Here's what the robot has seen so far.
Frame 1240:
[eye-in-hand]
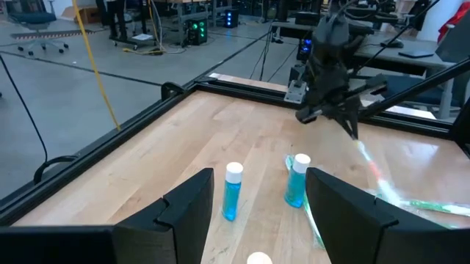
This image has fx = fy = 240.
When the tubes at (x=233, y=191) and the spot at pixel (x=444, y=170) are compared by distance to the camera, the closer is the tubes at (x=233, y=191).
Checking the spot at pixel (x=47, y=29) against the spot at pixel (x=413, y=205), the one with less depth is the spot at pixel (x=413, y=205).
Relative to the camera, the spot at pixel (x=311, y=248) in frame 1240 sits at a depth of 32.2 centimetres.
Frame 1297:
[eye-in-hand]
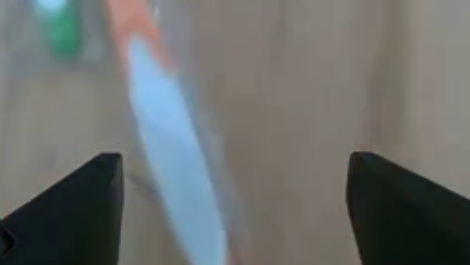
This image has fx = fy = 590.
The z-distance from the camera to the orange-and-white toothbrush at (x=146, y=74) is 14.6 centimetres.
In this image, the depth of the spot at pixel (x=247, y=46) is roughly 14.9 centimetres.
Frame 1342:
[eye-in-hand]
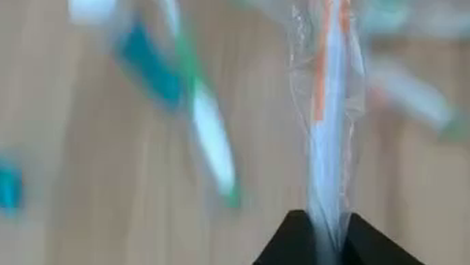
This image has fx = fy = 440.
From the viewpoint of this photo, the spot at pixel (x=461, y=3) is 26.5 centimetres away.
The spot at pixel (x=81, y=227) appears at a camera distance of 25.7 centimetres.
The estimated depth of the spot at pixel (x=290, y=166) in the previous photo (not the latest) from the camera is 14.8 centimetres.
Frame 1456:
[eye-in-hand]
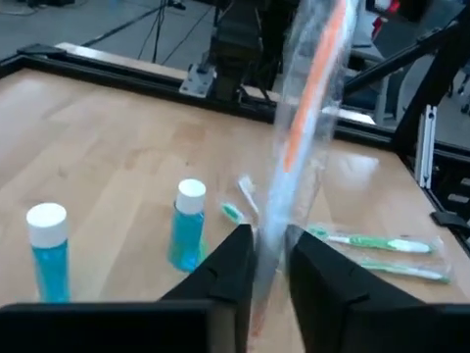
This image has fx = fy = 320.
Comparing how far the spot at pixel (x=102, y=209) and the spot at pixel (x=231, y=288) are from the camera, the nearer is the spot at pixel (x=231, y=288).
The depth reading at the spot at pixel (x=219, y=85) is 59.4 centimetres.
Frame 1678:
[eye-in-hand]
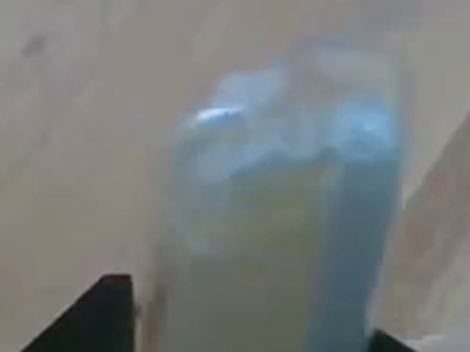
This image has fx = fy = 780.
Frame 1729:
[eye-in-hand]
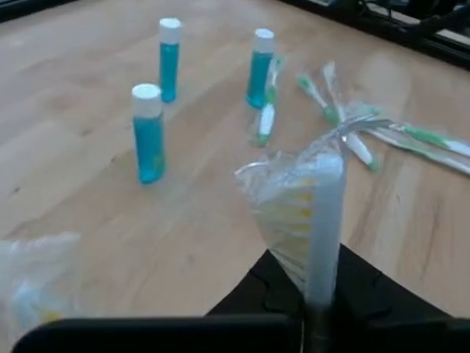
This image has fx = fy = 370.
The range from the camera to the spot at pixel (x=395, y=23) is 67.2 centimetres.
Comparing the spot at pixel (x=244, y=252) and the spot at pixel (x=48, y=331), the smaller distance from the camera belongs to the spot at pixel (x=48, y=331).
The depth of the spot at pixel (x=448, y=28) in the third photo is 26.0 centimetres.
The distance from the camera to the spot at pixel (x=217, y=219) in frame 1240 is 35.5 centimetres.
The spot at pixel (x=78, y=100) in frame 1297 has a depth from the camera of 14.4 centimetres.
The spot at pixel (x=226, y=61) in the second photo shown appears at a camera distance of 14.8 centimetres.
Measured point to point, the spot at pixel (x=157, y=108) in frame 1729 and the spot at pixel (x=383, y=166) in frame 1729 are 26.1 centimetres apart.
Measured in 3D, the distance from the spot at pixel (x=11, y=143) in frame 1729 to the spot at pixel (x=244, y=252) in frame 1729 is 25.1 centimetres.
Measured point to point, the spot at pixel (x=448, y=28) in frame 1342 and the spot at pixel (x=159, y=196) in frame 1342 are 20.0 centimetres apart.
